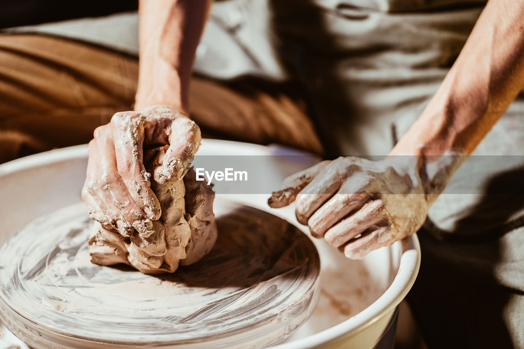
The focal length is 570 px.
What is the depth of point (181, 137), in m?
0.597
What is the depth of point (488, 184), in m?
0.804
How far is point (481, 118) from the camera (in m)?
0.719
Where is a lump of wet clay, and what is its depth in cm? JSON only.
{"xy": [167, 231], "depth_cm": 59.9}
